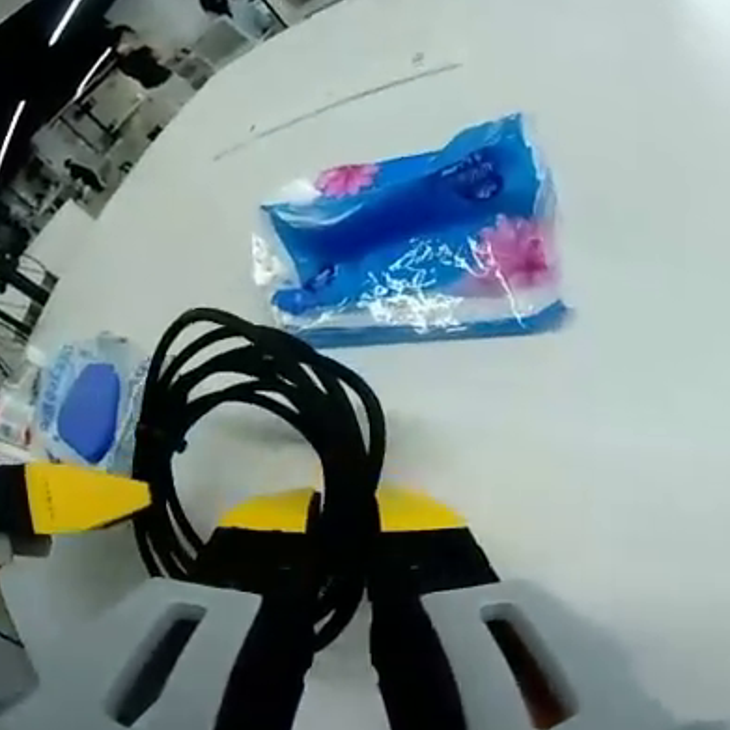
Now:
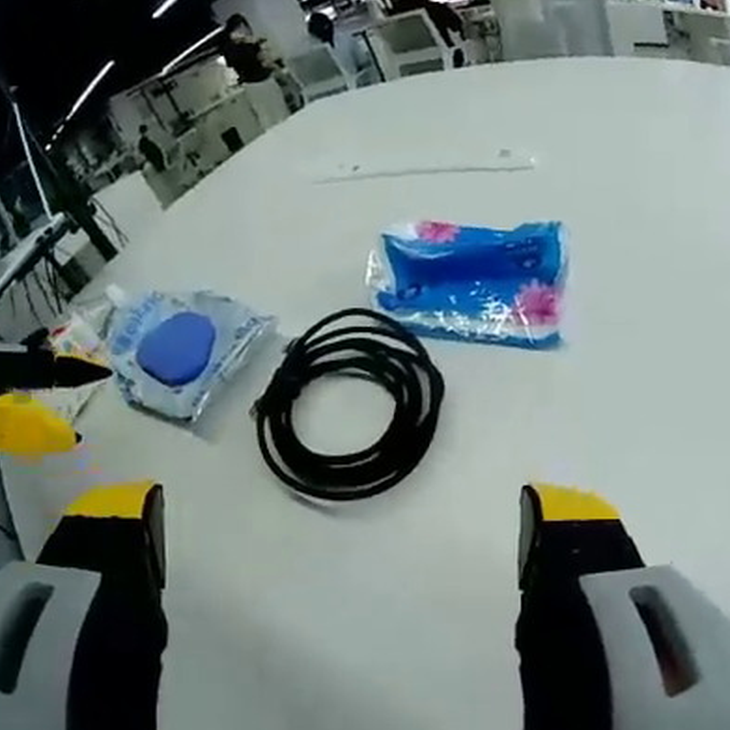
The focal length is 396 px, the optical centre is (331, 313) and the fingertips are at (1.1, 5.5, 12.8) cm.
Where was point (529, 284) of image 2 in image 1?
[494, 226]
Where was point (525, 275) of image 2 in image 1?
[485, 212]
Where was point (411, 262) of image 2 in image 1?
[311, 235]
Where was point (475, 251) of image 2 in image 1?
[397, 193]
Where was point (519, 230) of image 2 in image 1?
[457, 143]
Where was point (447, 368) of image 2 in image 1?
[398, 392]
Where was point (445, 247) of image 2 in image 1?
[355, 199]
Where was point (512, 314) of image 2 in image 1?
[483, 281]
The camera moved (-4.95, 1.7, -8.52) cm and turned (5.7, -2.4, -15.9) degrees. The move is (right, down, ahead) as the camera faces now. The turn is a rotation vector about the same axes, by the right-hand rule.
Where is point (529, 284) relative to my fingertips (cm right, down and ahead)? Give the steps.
Match in image 1: (494, 226)
Lens distortion: significant, but it mostly cancels in the depth
With the camera's turn undone = (494, 226) rotated by (-5.7, 2.4, 15.9) degrees = (524, 315)
Parallax in y = 315 - 284 = 31 px
Pixels from centre = 315 - 313 = 2 px
Depth = (focal length × move down - pixels from centre × move ahead) / parallax = (396 × 1.7 - 2 × (-8.52)) / 31 = (673.2 - (-17.04)) / 31 = 690.24 / 31 = 22.3 cm
Right of the camera ≈ 12.2 cm
Down from the camera ≈ -1.8 cm
From the fingertips = (right, down, depth) - fingertips = (12.2, -1.8, 22.3) - (1.1, 5.5, 12.8) = (11.1, -7.3, 9.5) cm
Would closing now pinch that exact spot? no
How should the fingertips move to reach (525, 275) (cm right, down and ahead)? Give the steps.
Match in image 1: (485, 212)
Lens distortion: significant, but it mostly cancels in the depth
With the camera's turn undone = (485, 212) rotated by (-5.7, 2.4, 15.9) degrees = (518, 299)
Parallax in y = 299 - 275 = 24 px
Pixels from centre = 299 - 313 = -14 px
Depth = (focal length × move down - pixels from centre × move ahead) / parallax = (396 × 1.7 - (-14) × (-8.52)) / 24 = (673.2 - 119.28) / 24 = 553.92 / 24 = 23.1 cm
Right of the camera ≈ 12.4 cm
Down from the camera ≈ -2.4 cm
From the fingertips = (right, down, depth) - fingertips = (12.4, -2.4, 23.1) - (1.1, 5.5, 12.8) = (11.3, -7.9, 10.3) cm
Would closing now pinch that exact spot? no
